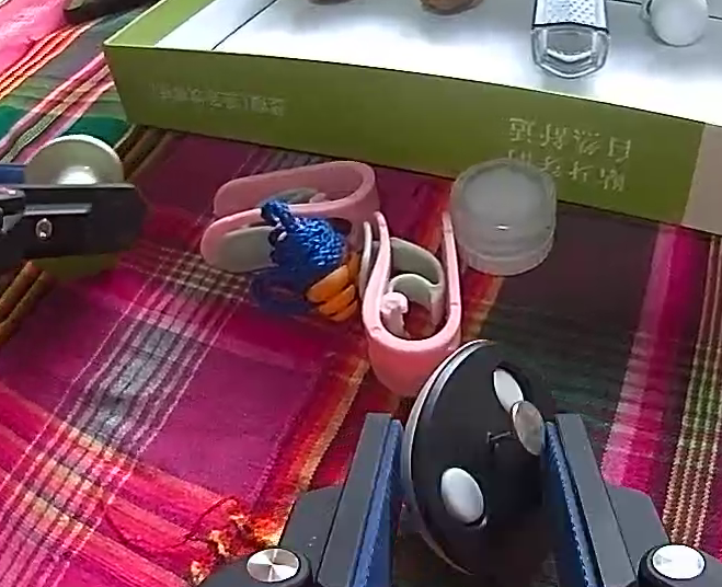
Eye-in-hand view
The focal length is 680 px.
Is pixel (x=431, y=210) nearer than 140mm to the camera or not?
no
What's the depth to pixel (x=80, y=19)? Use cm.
about 34.6cm
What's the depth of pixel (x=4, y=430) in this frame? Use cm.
about 16.3cm
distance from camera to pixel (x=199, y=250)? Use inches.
about 7.7in
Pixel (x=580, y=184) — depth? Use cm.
about 17.5cm
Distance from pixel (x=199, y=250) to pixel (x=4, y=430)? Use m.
about 0.078m
